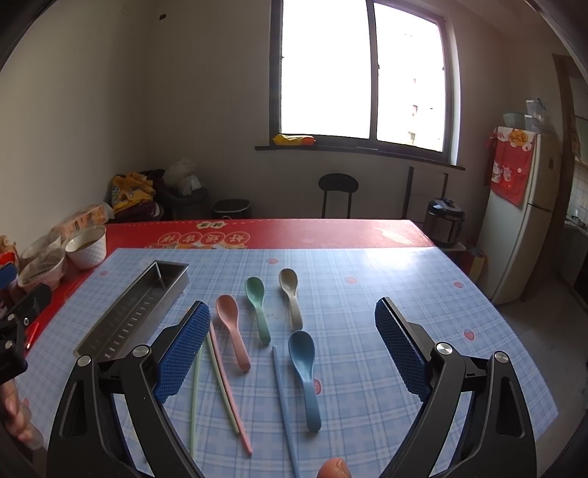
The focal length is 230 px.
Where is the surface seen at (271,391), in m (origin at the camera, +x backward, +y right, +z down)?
(-0.245, -0.023, 0.186)

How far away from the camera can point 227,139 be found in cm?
126.6

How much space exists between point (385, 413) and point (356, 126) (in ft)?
5.221

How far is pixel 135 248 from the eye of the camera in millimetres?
570

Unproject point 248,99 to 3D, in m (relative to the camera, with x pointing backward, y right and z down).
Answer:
(-1.166, -0.253, -0.882)

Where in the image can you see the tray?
(136, 313)

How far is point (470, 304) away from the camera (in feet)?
1.168

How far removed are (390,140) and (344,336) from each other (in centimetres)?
155.2

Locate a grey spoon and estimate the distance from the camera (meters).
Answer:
(290, 291), 0.410 meters

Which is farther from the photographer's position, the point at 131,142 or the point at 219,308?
the point at 131,142

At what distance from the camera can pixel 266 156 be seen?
1323mm

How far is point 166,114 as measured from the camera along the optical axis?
114.6cm

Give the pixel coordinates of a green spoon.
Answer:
[257, 298]

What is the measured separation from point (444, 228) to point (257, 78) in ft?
4.767

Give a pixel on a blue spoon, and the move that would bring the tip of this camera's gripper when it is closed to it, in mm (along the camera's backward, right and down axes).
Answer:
(303, 360), offset (-149, 18, 120)

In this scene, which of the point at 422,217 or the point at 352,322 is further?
the point at 422,217

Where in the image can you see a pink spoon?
(230,324)

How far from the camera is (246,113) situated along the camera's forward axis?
3.949ft

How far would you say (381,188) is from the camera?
1.429 meters

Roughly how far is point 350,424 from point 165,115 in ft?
5.481

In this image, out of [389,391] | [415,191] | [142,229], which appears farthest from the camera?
[415,191]

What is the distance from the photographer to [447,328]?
1.031 feet
